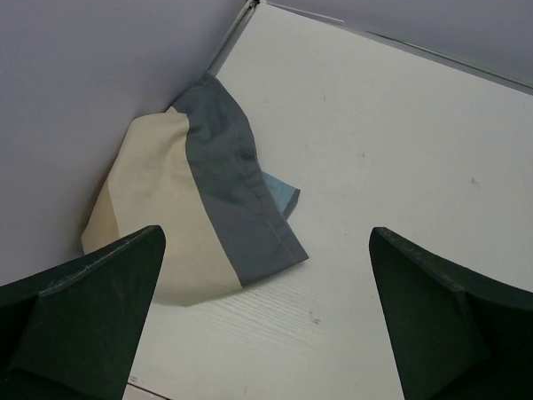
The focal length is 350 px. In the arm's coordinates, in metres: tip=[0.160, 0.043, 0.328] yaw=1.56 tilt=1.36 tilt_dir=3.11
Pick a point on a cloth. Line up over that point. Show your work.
Cloth: at (186, 174)
Going straight down, the gripper lands at: (247, 322)
Error right in the picture ≈ -0.093 m
Error up in the picture ≈ 0.187 m
Picture right, in the arm's axes = (cos(yaw), sin(yaw)) = (cos(1.56), sin(1.56)) = (0.011, 1.000)
Picture up, in the arm's axes = (-sin(yaw), cos(yaw)) = (-1.000, 0.011)
Move = error right × picture right + error up × picture up = -0.093 × (0.011, 1.000) + 0.187 × (-1.000, 0.011) = (-0.188, -0.091) m
New position = tip + move = (0.160, 0.043) + (-0.188, -0.091) = (-0.028, -0.048) m
Length of the move = √((-0.188)² + (-0.091)²) = 0.209 m
Lined up before the move (within 0.02 m)? 0.209 ≥ 0.02, so no
